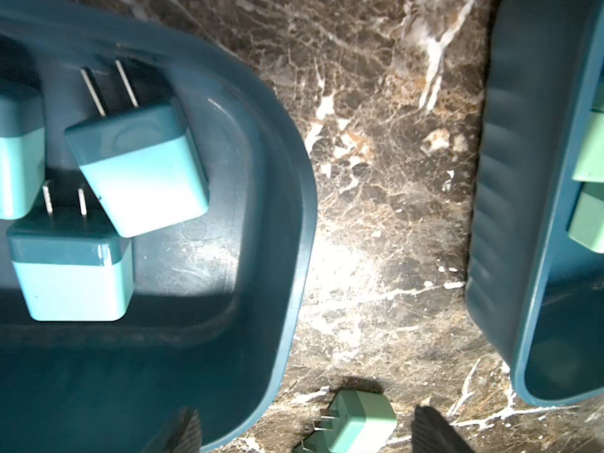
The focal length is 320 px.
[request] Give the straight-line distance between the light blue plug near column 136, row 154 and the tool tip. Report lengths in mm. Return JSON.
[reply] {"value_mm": 106}
